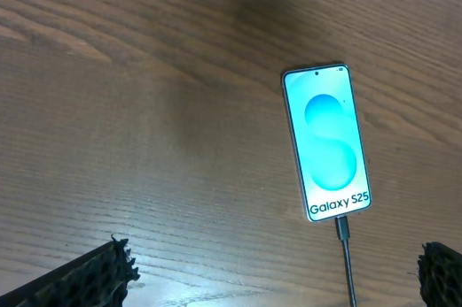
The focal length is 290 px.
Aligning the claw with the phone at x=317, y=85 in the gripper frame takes 1.9 inches to the right and 0.6 inches up.
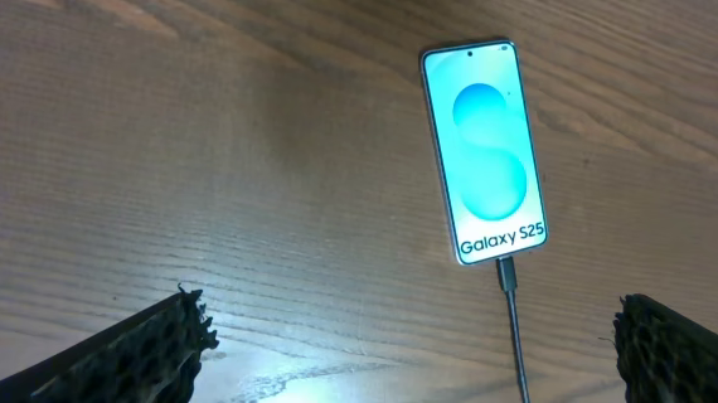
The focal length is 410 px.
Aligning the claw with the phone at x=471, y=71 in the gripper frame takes 1.9 inches to the right and 0.6 inches up.
